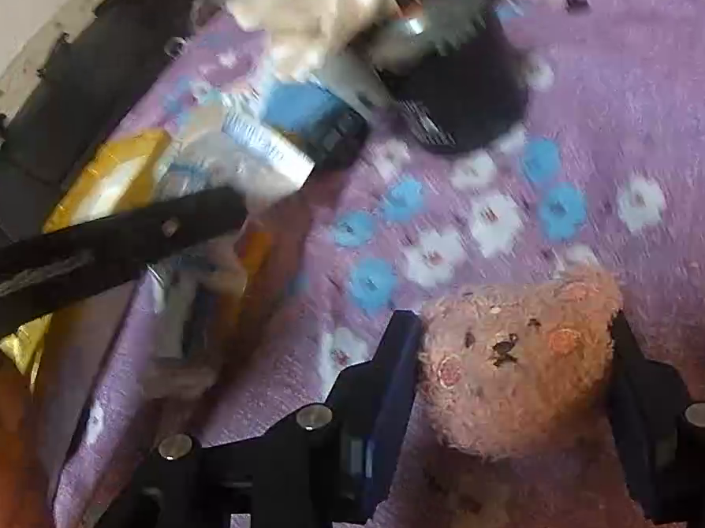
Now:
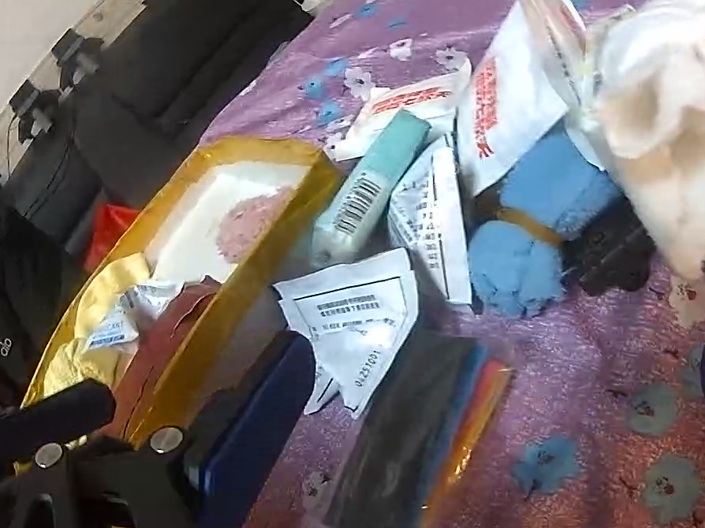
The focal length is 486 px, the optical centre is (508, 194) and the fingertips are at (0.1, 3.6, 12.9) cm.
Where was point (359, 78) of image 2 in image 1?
[202, 89]
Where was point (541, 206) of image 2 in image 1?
[284, 121]
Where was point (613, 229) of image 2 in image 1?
[333, 125]
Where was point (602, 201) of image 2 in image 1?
[327, 108]
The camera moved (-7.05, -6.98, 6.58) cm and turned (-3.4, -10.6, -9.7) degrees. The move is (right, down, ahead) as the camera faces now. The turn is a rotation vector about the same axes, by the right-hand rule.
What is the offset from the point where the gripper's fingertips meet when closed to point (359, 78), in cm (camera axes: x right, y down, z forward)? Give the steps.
Match in image 1: (202, 89)
Lens distortion: too large to triangulate
Depth by eye ≈ 31.6 cm
Right of the camera ≈ -10.3 cm
Down from the camera ≈ -8.0 cm
Offset = (right, down, depth) − fingertips = (-10.3, -8.0, 31.6) − (0.1, 3.6, 12.9) = (-10.4, -11.6, 18.7) cm
If I closed now, would that point be between the fingertips? no
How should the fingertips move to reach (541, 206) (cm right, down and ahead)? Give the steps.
Match in image 1: (284, 121)
Lens distortion: too large to triangulate
Depth by eye ≈ 16.8 cm
Right of the camera = (x − centre x) × depth ÷ focal length = (541 − 508) × 16.8 ÷ 486 = 1.1 cm
Down from the camera = (y − centre y) × depth ÷ focal length = (206 − 194) × 16.8 ÷ 486 = 0.4 cm
Offset = (right, down, depth) − fingertips = (1.1, 0.4, 16.8) − (0.1, 3.6, 12.9) = (1.0, -3.2, 3.9) cm
If I closed now, would that point be between the fingertips? no
